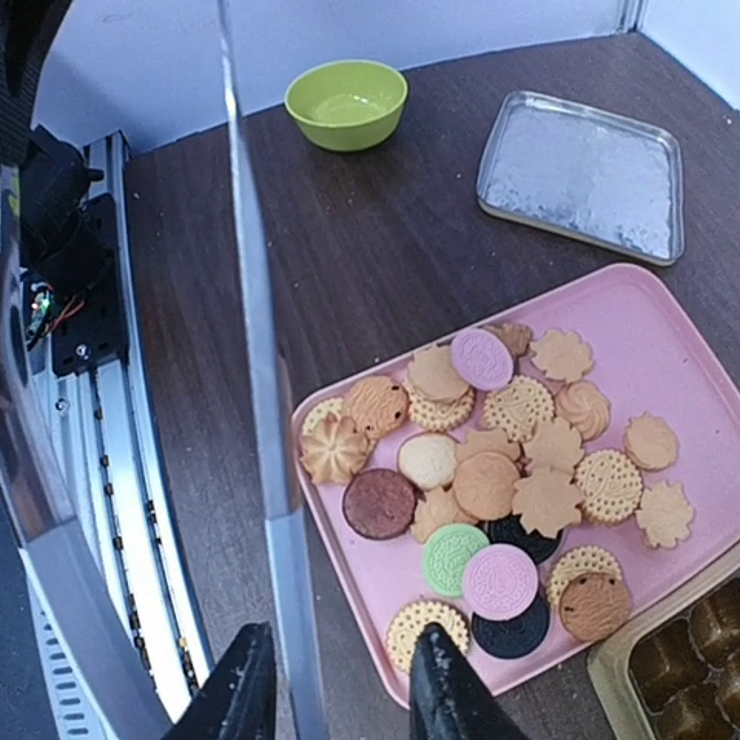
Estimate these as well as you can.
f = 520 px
Operator: Which edge of the image, left or right, should be trimmed inward to remove the pink cookie seen at <501, 574> while keeping the dark red cookie seen at <381, 497>?
Robot: right
Operator: Which way, left or right in the image, would the pink cookie seen at <501, 574> be shoved if the dark red cookie seen at <381, 497> were pushed straight into it?
Robot: right
